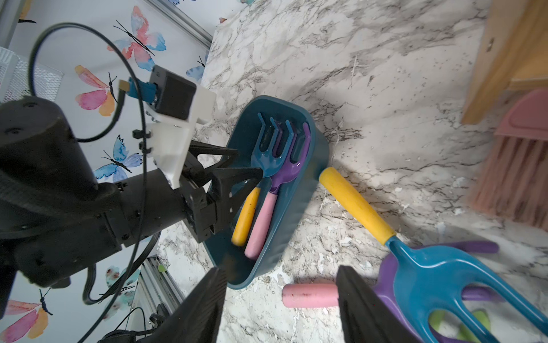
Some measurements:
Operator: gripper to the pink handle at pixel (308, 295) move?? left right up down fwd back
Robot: right by 3.8 cm, then down by 13.9 cm, then forward by 8.0 cm
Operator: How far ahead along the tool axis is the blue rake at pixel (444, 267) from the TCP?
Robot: 4.7 cm
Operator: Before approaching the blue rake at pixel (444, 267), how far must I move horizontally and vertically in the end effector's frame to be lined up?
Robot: right by 14.0 cm, then down by 5.0 cm
